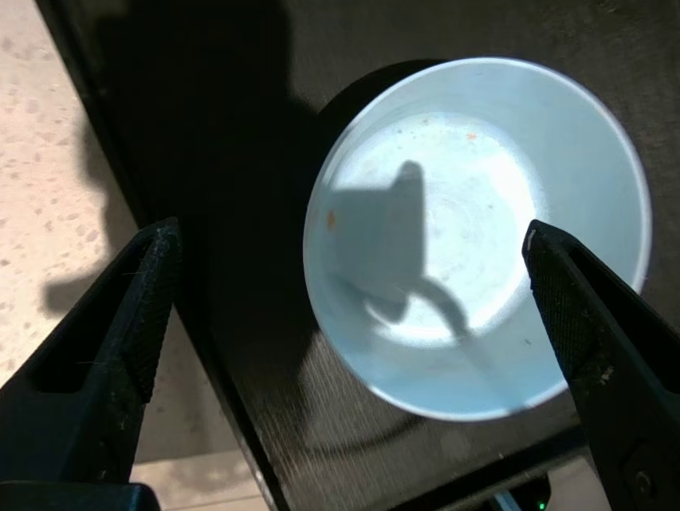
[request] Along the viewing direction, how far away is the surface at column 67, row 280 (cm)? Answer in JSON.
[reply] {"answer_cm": 19.9}
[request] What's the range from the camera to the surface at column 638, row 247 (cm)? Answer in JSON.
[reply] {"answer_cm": 17.6}
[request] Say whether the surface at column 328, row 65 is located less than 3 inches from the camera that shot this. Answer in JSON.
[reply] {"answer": false}
